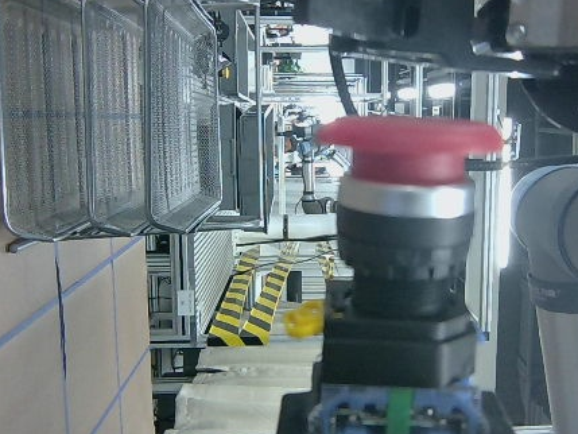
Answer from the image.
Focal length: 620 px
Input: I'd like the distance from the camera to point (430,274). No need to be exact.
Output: Its depth is about 13 centimeters.
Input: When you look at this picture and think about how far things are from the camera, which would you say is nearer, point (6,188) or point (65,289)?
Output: Point (6,188), I think.
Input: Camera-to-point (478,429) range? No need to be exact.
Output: I'd estimate 13 centimeters.
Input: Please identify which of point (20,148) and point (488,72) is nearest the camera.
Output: That's point (488,72).
